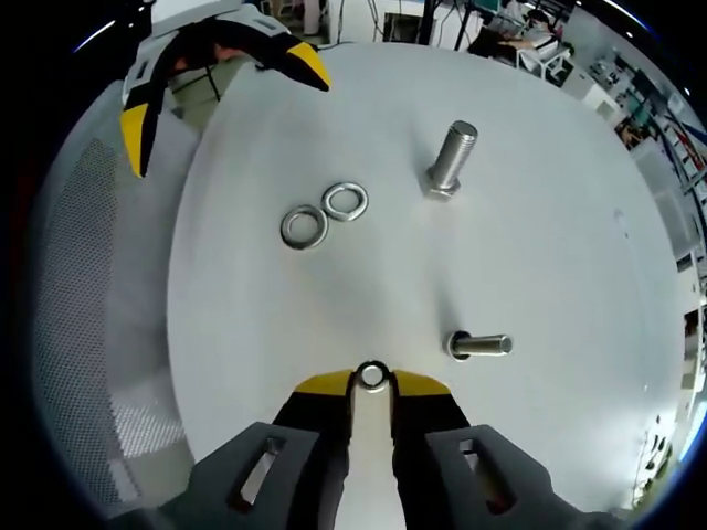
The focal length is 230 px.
Range to the small bolt at x=477, y=346 in cm? Format: JSON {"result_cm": 10.7}
From the camera, how far is pixel x=203, y=380 in cm? Format: JSON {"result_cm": 12.8}
Give me the depth of the small washer at x=375, y=377. In cm, please. Format: JSON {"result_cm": 12.2}
